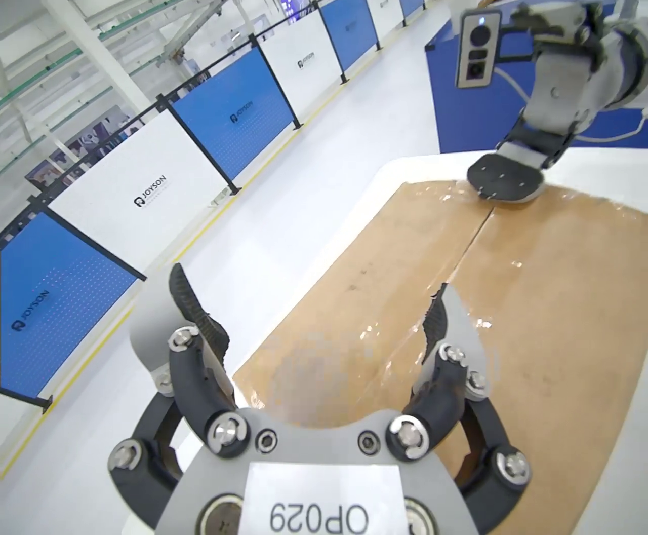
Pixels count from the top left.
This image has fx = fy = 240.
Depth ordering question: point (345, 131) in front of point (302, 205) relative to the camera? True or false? false
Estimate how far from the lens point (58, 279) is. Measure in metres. The depth is 1.96 metres.
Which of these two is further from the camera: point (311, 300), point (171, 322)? Point (311, 300) lies farther out.
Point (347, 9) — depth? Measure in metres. Somewhere near 3.58 metres.
